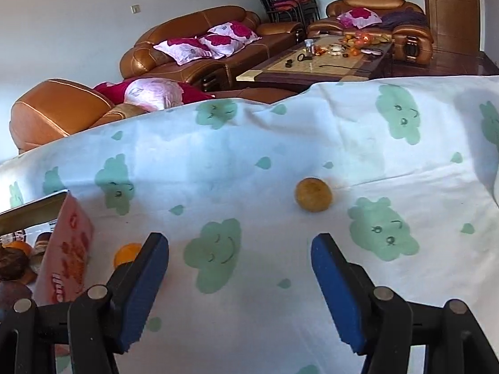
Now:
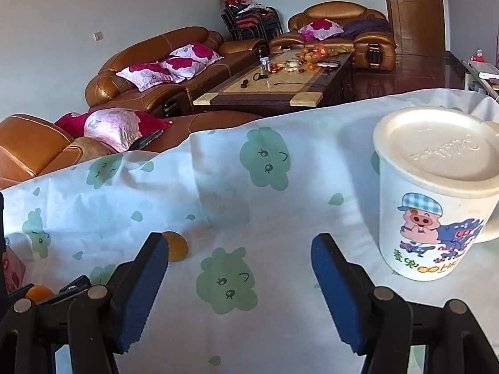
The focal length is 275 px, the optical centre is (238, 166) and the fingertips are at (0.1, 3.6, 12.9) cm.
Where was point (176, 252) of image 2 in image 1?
[320, 201]
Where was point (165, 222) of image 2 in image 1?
[299, 170]
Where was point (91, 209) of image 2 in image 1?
[205, 153]
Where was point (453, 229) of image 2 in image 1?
out of view
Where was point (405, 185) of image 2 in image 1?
out of view
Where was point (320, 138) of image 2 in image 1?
[442, 101]
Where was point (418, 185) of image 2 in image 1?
out of view
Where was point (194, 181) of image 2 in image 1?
[335, 127]
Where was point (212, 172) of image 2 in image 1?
[353, 120]
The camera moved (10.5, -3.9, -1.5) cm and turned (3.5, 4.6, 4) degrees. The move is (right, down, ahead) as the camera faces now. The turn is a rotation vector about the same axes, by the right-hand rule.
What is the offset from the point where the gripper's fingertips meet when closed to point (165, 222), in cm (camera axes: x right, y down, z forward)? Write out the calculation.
Match in image 1: (299, 170)
Lens distortion: small
With the camera's turn undone = (299, 170) rotated by (-3.5, -4.6, -4) degrees = (277, 183)
Shift in x = 277 - 165 = 112 px
Pixels from centre = 277 - 238 = 39 px
Depth = (focal length * move right - pixels from centre * move ahead) / shift = (275 * 10.5 - 39 * (-1.5)) / 112 = (2887.5 - (-58.5)) / 112 = 2946 / 112 = 26.3 cm
Right of the camera ≈ -7.3 cm
Down from the camera ≈ 5.6 cm
Offset = (right, down, depth) - fingertips = (-7.3, 5.6, 26.3) - (0.1, 3.6, 12.9) = (-7.4, 2.0, 13.4) cm
Between the fingers? no
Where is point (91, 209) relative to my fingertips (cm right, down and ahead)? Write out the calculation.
Match in image 1: (205, 153)
Lens distortion: too large to triangulate
Depth by eye ≈ 25.8 cm
Right of the camera ≈ -15.4 cm
Down from the camera ≈ 4.6 cm
Offset = (right, down, depth) - fingertips = (-15.4, 4.6, 25.8) - (0.1, 3.6, 12.9) = (-15.5, 1.0, 12.9) cm
Between the fingers? no
